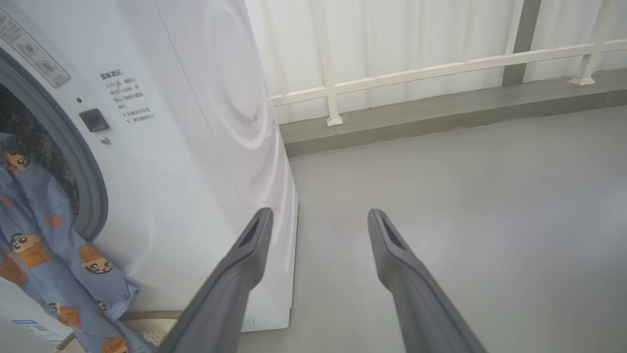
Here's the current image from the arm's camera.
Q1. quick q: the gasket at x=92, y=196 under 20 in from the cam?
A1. yes

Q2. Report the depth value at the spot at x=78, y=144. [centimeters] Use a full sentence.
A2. The spot at x=78, y=144 has a depth from the camera of 26.0 cm.

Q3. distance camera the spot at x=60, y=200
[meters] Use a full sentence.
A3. The estimated depth of the spot at x=60, y=200 from the camera is 0.357 m.

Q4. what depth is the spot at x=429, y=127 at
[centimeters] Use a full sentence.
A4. Seen from the camera, the spot at x=429, y=127 lies at a depth of 104.7 cm.

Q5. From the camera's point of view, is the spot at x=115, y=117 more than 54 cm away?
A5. no

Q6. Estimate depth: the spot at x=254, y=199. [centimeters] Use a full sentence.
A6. The distance between the lens and the spot at x=254, y=199 is 40.4 cm.

